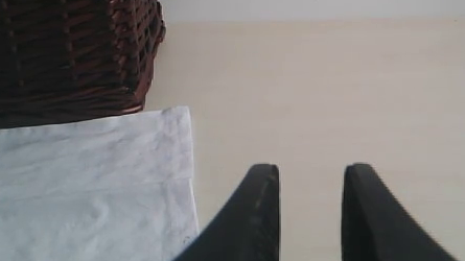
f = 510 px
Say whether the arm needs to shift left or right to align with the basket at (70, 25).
left
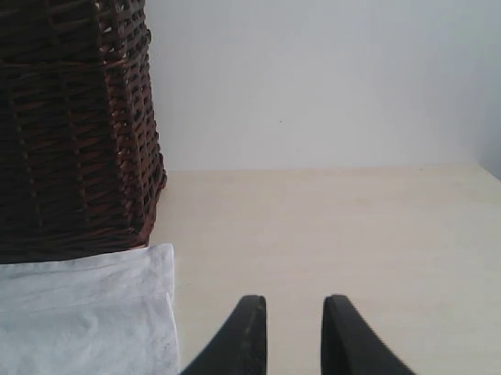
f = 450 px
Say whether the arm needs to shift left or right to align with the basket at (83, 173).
left
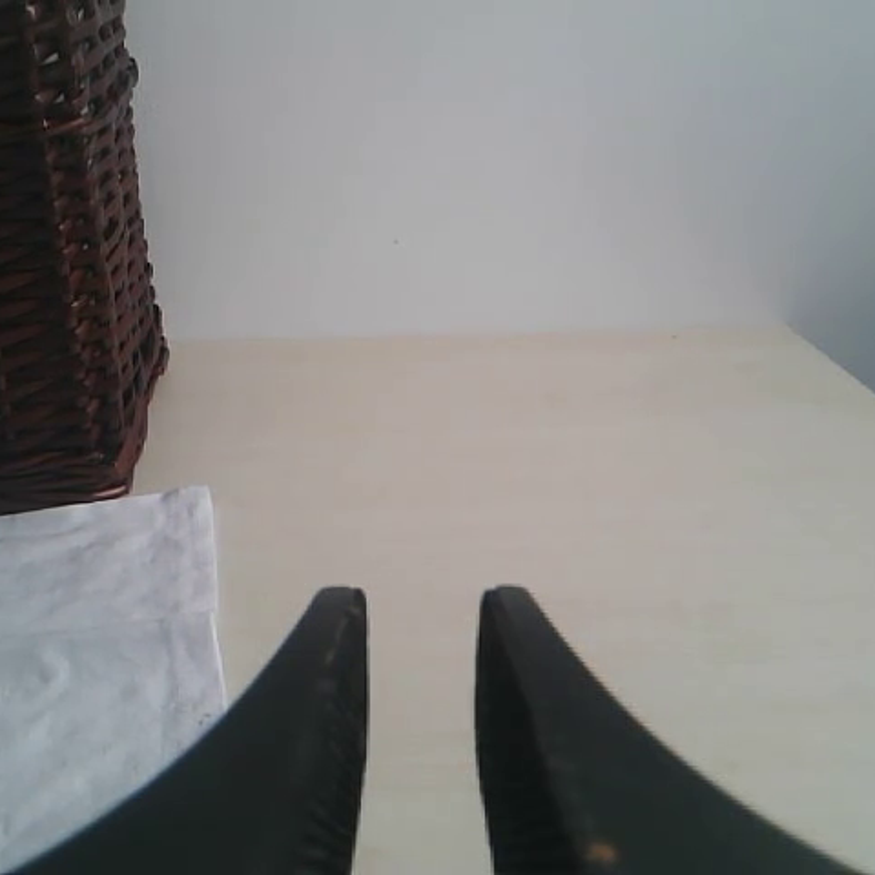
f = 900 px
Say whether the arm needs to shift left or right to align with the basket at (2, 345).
left
